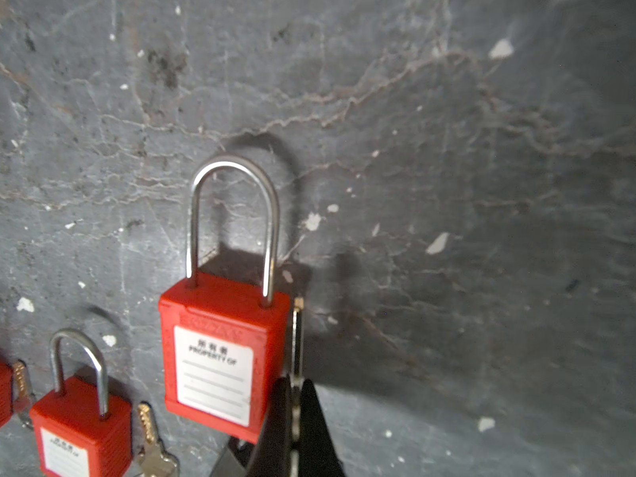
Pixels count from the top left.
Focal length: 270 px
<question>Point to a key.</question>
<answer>[297, 338]</answer>
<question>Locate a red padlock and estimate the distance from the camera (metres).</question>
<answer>[225, 354], 0.080 m</answer>
